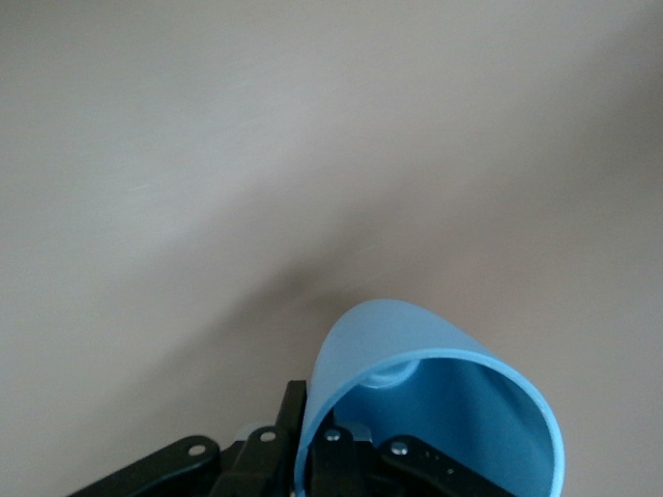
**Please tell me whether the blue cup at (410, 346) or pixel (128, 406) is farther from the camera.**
pixel (128, 406)

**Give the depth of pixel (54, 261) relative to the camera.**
11.2 inches

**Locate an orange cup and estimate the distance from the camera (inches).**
This image doesn't seem to have an orange cup in it.

